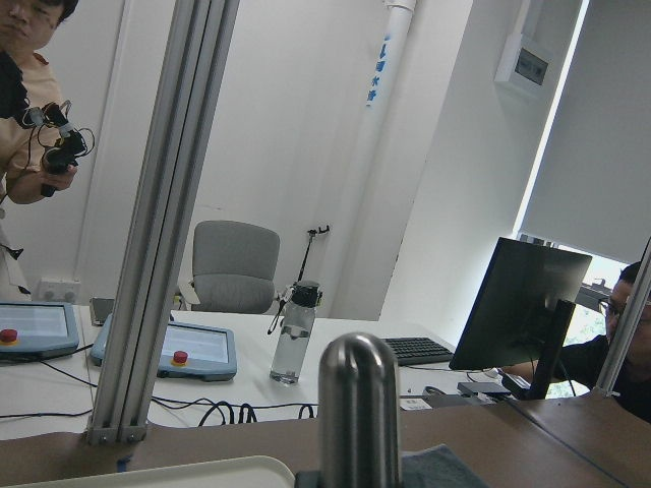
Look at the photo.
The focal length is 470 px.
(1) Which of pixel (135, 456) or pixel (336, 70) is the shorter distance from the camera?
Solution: pixel (135, 456)
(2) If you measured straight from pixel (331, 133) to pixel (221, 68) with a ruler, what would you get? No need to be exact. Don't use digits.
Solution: two hundred thirty-one centimetres
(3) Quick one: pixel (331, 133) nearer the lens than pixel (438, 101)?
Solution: no
